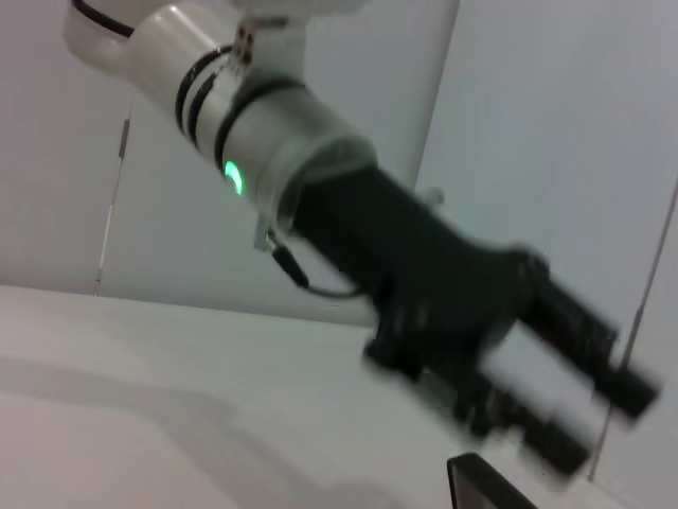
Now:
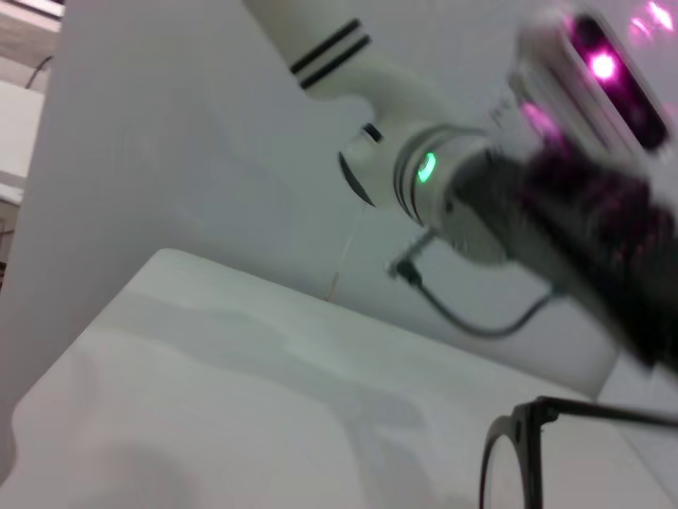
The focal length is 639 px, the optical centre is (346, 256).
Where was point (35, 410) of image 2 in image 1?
out of view
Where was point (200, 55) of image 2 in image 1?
out of view
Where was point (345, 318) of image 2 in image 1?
[121, 311]
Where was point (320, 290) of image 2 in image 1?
[86, 290]
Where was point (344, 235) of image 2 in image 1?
[100, 225]
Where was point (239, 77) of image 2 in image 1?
out of view
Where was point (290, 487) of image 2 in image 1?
[87, 470]
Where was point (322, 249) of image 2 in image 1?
[78, 245]
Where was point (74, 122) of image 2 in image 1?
out of view
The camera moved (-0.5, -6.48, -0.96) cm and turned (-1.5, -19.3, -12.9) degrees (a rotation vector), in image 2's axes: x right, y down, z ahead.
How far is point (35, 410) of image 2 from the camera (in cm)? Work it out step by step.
Same point in image 1: out of view, so can't triangulate
Depth ≈ 43.1 cm
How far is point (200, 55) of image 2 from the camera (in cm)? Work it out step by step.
Same point in image 1: out of view, so can't triangulate
Depth ≈ 72.7 cm
